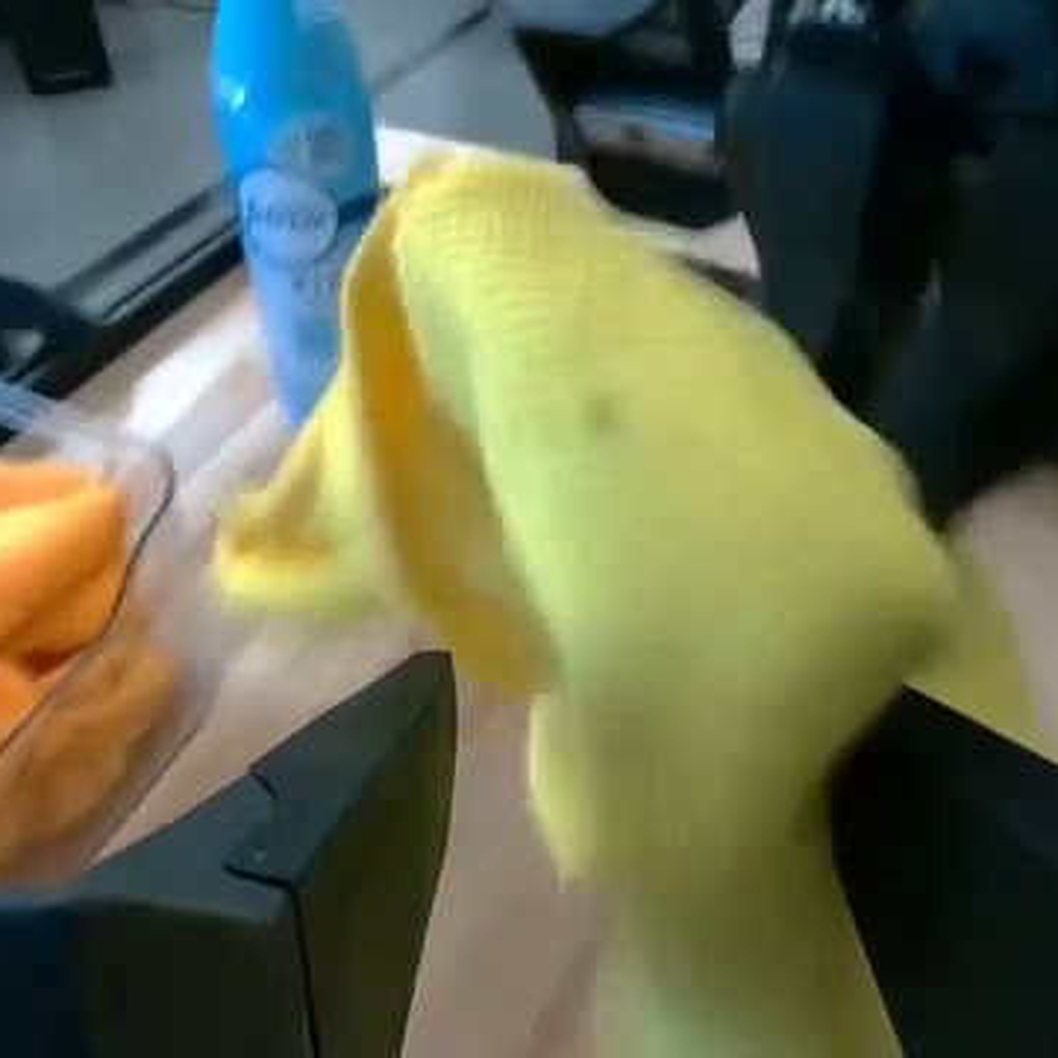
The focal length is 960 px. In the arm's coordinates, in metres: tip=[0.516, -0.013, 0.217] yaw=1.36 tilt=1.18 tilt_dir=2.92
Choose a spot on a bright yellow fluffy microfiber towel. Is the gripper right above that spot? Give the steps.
Bright yellow fluffy microfiber towel: at (586, 483)
Going straight down, the gripper lands at: (644, 703)
Offset right in the picture ≈ -0.008 m
Offset up in the picture ≈ -0.003 m
Picture right, in the arm's axes = (cos(yaw), sin(yaw)) = (cos(1.36), sin(1.36)) = (0.209, 0.978)
Picture up, in the arm's axes = (-sin(yaw), cos(yaw)) = (-0.978, 0.209)
Move = offset right × picture right + offset up × picture up = -0.008 × (0.209, 0.978) + (-0.003) × (-0.978, 0.209) = (0.001, -0.008) m
New position = tip + move = (0.516, -0.013) + (0.001, -0.008) = (0.517, -0.021) m
Length of the move = √(0.001² + (-0.008)²) = 0.008 m
Lined up (within 0.02 m)? 0.008 < 0.02, so yes
